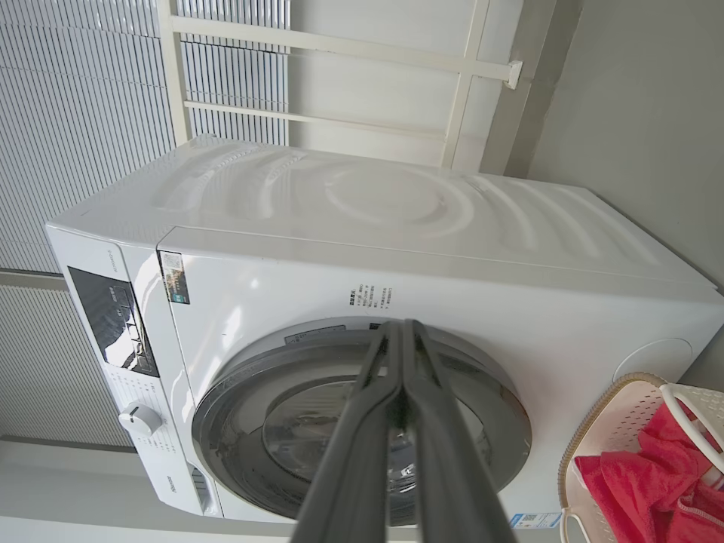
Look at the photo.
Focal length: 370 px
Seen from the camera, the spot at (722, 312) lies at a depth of 40.9 centimeters.
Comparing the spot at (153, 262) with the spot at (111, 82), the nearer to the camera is the spot at (153, 262).
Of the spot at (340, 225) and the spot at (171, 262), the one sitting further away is the spot at (340, 225).
